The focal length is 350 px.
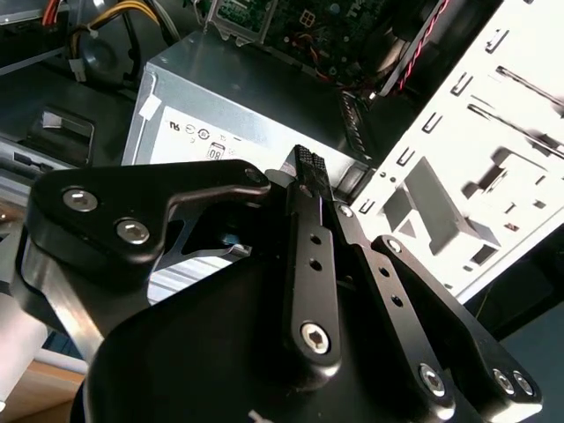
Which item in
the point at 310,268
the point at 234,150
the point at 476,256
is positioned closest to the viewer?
the point at 310,268

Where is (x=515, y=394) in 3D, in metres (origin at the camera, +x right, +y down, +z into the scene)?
(0.056, 0.044, 0.082)

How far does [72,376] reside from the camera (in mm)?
957

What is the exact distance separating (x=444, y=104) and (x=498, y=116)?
222 millimetres

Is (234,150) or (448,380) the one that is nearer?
(448,380)

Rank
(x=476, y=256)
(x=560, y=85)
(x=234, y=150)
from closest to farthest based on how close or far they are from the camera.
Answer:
(x=234, y=150), (x=560, y=85), (x=476, y=256)

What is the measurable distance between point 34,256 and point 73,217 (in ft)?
0.048

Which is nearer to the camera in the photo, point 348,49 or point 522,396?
point 522,396

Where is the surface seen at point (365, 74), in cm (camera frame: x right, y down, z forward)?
(5.8, -9.3, 23.9)

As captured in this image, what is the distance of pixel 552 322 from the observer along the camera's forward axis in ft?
5.408

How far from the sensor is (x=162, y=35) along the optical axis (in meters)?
0.285

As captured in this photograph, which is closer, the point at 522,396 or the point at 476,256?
the point at 522,396

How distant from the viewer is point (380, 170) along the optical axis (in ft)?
0.646

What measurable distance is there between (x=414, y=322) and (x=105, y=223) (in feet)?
0.243

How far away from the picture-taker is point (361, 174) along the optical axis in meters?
0.215

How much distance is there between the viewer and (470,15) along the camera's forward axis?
0.533 feet

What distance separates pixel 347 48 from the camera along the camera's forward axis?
299mm

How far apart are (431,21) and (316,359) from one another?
0.525 ft

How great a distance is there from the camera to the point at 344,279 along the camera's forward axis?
4.16 inches

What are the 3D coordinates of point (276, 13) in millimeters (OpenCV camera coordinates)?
(-4, -161, 284)

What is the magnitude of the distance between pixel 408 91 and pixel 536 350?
2049mm

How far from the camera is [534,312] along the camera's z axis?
170.5 cm

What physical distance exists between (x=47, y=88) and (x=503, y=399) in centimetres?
37.6
